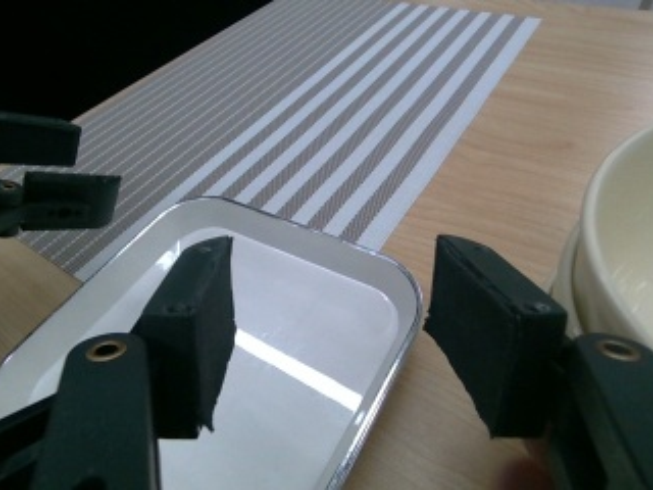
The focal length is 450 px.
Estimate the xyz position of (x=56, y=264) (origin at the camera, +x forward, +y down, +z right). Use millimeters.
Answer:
(262, 12, -167)

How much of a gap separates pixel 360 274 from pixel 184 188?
0.152m

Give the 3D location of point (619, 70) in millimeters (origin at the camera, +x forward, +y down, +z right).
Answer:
(369, -140, 233)

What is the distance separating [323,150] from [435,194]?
89 mm

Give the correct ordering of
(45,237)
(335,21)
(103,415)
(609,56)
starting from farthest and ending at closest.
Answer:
(335,21), (609,56), (45,237), (103,415)

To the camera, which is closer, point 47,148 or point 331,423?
point 331,423

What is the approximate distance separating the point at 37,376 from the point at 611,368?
0.224m

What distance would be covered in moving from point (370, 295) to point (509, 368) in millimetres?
145

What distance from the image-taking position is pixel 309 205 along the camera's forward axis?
283 mm

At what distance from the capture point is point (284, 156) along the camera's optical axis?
0.320 meters

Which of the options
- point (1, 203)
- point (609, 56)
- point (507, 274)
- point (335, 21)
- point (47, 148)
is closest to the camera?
point (507, 274)

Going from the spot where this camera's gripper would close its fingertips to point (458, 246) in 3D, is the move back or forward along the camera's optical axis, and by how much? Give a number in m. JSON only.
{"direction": "back", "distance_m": 0.017}

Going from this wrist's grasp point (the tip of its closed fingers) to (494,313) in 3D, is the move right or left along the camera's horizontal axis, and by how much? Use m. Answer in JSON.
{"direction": "right", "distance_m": 0.028}

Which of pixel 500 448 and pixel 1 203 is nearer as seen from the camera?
pixel 1 203

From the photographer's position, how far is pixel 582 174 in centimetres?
28.6

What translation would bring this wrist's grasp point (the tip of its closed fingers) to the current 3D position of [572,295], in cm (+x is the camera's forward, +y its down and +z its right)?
(0.8, 0.7, 6.4)

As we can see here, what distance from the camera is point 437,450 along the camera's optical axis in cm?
17.9

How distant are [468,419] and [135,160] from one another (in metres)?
0.287

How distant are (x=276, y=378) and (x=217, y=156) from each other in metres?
0.189

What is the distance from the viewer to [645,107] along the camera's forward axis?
0.331 metres

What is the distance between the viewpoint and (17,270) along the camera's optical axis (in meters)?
0.261

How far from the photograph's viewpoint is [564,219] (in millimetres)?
261

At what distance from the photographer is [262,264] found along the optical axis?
9.55 inches

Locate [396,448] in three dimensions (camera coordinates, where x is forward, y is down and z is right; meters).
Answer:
(0.181, 0.082, 0.028)

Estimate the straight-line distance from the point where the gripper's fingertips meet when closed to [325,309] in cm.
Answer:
11.0

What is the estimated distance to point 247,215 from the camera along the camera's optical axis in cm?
24.3

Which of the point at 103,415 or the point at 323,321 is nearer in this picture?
the point at 103,415
